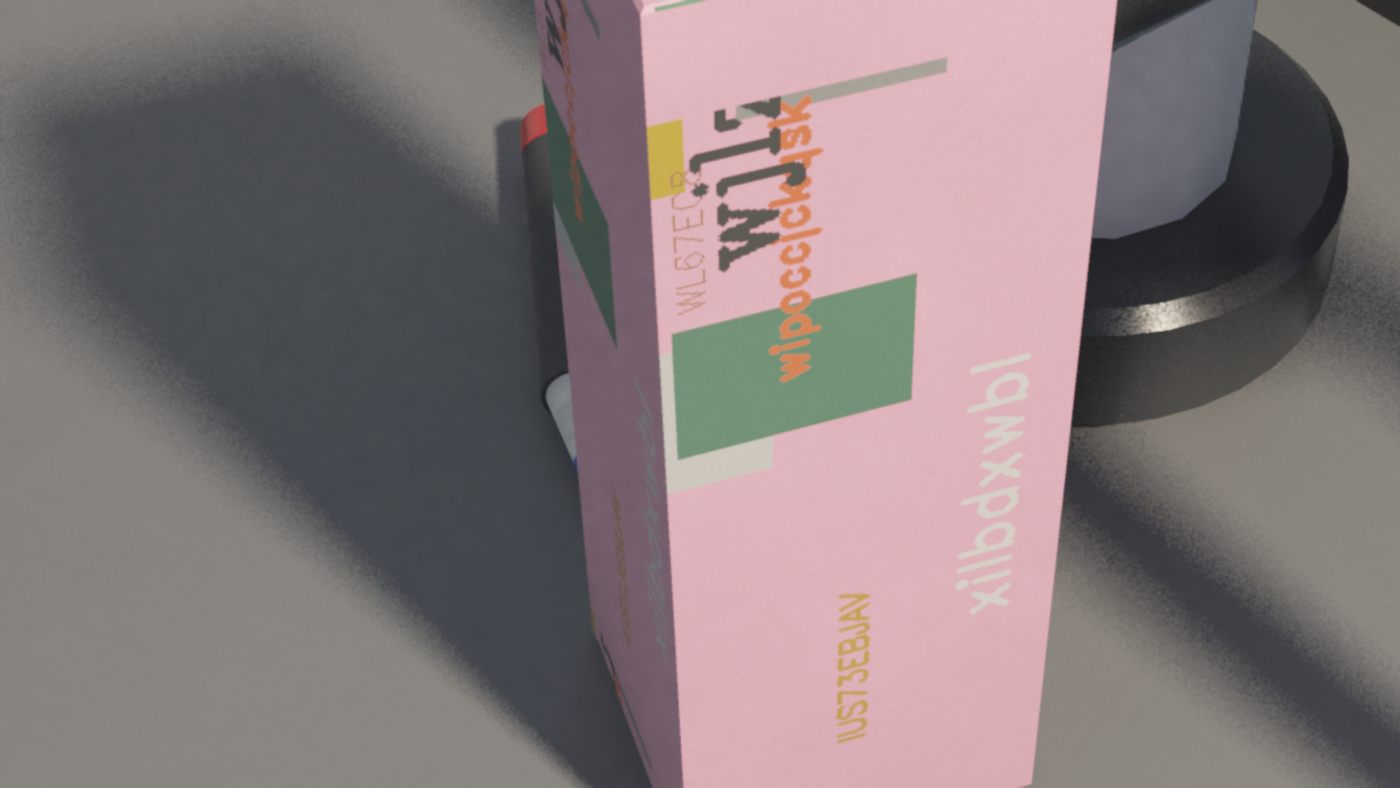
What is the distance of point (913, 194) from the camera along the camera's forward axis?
1.245 feet

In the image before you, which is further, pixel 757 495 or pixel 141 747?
pixel 141 747

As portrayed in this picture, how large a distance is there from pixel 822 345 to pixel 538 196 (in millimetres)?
215

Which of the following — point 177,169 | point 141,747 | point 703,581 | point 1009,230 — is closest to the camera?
point 1009,230

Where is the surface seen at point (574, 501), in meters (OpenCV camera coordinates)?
(-0.027, 0.023, 0.555)

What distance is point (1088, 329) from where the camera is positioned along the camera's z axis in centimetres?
54.2

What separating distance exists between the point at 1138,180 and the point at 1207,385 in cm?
4.8

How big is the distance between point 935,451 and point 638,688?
0.10 m

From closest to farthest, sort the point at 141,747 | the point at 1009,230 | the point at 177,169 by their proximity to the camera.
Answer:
the point at 1009,230
the point at 141,747
the point at 177,169

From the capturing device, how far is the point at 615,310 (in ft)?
1.36

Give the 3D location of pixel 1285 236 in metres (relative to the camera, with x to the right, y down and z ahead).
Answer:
(0.124, -0.033, 0.555)

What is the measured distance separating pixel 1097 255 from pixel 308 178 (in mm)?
195

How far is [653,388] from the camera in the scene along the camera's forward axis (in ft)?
1.30

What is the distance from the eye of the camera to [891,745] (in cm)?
47.7

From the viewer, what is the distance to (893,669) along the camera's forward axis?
18.13 inches

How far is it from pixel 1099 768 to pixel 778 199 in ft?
0.58

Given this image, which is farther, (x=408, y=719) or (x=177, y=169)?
(x=177, y=169)

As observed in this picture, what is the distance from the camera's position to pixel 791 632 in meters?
0.44

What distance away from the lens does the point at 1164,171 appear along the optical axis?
1.794 feet

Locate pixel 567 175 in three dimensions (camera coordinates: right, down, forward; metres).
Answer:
(-0.022, -0.036, 0.426)

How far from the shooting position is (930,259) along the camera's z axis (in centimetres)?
39.0

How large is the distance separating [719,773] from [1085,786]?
0.08 m

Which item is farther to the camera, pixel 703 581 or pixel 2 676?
pixel 2 676
